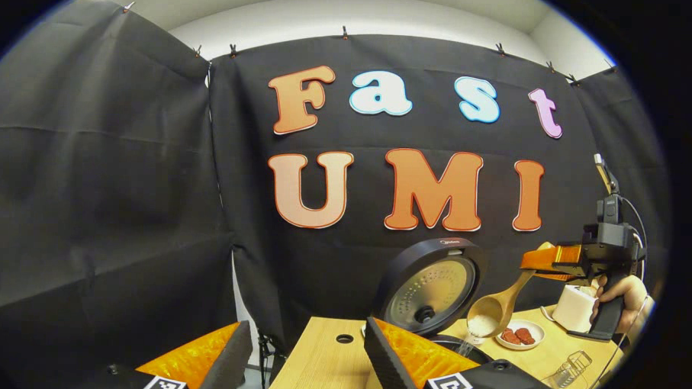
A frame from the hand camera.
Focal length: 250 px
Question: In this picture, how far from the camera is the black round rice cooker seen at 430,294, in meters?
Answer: 0.400 m

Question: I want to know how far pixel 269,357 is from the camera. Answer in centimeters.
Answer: 101.2 cm

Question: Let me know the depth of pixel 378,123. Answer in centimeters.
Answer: 86.1 cm

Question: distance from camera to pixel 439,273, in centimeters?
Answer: 38.4 cm

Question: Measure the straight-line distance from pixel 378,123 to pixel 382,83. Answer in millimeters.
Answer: 205 mm

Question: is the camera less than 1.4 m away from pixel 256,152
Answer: yes

